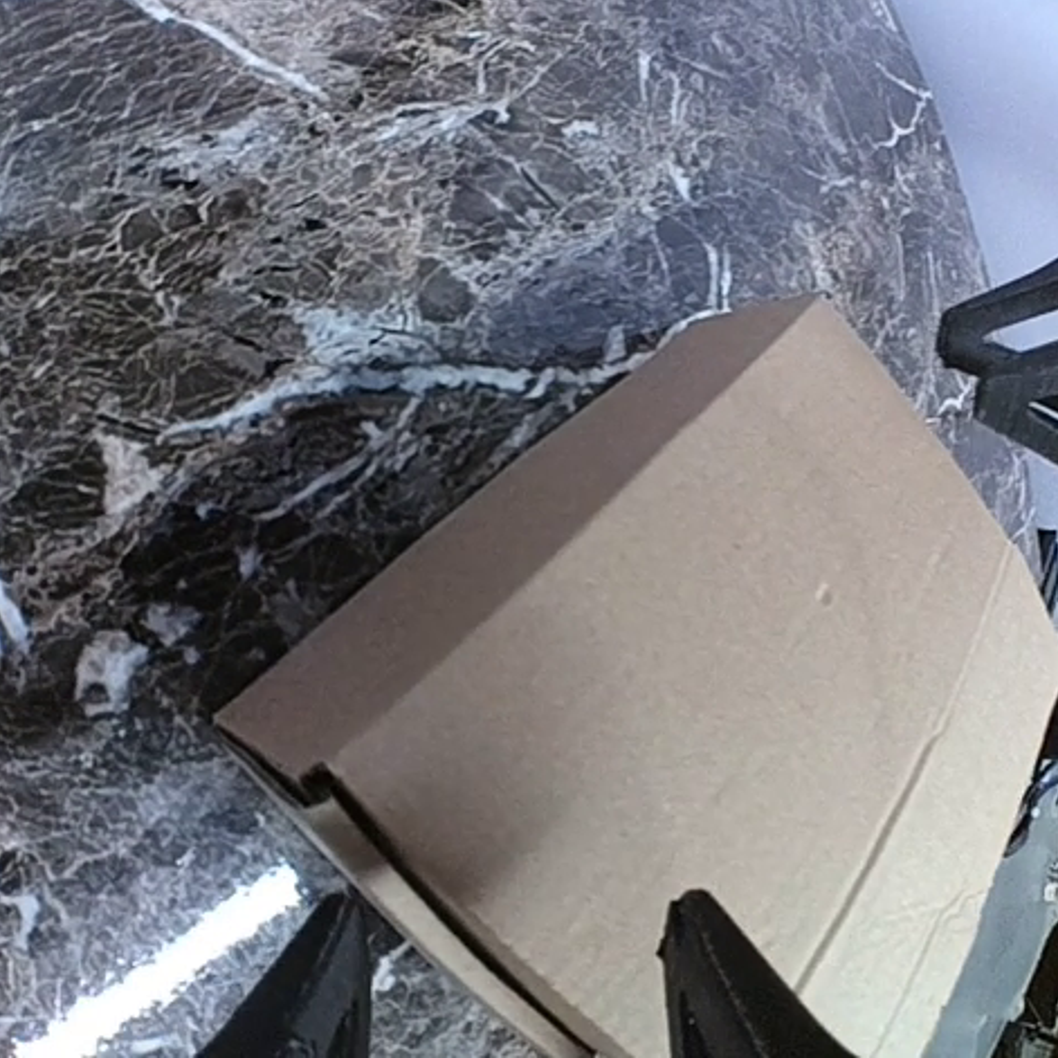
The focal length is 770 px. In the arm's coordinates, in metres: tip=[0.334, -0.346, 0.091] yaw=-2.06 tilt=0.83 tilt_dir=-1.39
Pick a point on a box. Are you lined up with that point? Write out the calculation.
Box: at (731, 648)
Where the gripper would land if lowered straight down: (470, 901)
Offset right in the image ≈ 0.056 m
Offset up in the image ≈ 0.032 m
Image right, in the arm's axes = (cos(yaw), sin(yaw)) = (cos(-2.06), sin(-2.06)) = (-0.470, -0.883)
Image up, in the arm's axes = (-sin(yaw), cos(yaw)) = (0.883, -0.470)
Move = offset right × image right + offset up × image up = 0.056 × (-0.470, -0.883) + 0.032 × (0.883, -0.470) = (0.002, -0.064) m
Goal = tip + move = (0.334, -0.346) + (0.002, -0.064) = (0.336, -0.410) m
Distance to move = √(0.002² + (-0.064)²) = 0.064 m
Lined up (within 0.02 m)? 0.064 ≥ 0.02, so no
